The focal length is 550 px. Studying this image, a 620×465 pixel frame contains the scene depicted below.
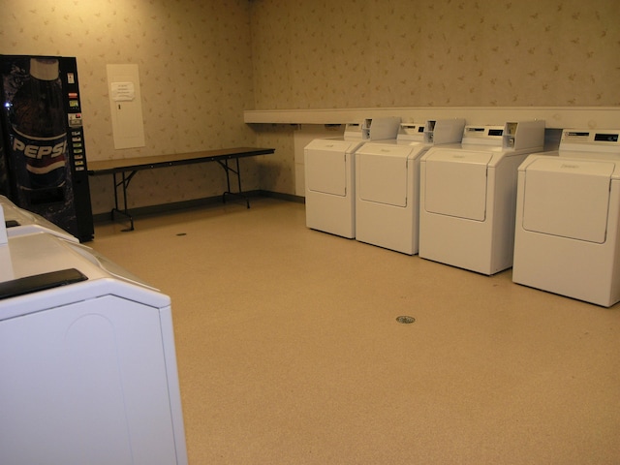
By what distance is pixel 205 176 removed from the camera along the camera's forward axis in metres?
7.51

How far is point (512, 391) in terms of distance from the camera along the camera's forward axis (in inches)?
103

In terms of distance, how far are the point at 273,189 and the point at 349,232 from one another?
2.69 m

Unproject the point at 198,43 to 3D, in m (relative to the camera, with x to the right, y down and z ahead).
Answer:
(-1.45, -2.46, 7.09)

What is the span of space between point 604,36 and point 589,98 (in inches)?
18.4

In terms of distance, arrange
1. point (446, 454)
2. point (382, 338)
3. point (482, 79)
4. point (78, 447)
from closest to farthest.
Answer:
point (78, 447) < point (446, 454) < point (382, 338) < point (482, 79)

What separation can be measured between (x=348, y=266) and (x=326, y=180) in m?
1.31

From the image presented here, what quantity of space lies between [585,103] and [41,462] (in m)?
4.46

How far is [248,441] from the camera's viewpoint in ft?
7.61

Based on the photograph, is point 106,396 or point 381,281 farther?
point 381,281

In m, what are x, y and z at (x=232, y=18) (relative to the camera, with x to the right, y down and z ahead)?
(-1.05, -2.88, 7.35)

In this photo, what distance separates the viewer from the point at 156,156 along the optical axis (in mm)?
6855

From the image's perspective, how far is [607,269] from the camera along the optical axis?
3.49 meters

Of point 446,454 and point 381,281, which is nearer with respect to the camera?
point 446,454

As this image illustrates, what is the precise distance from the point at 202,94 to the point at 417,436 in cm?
594

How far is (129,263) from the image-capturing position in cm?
489

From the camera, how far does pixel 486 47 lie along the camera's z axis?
4945 millimetres

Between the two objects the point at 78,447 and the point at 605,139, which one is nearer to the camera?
the point at 78,447

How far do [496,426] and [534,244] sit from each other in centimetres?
186

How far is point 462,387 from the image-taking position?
105 inches

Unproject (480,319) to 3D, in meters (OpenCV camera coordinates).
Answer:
(1.08, 0.55, 3.46)

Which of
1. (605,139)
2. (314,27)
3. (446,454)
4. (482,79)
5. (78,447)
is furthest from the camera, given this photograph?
(314,27)

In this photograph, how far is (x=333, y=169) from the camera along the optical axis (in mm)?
5477
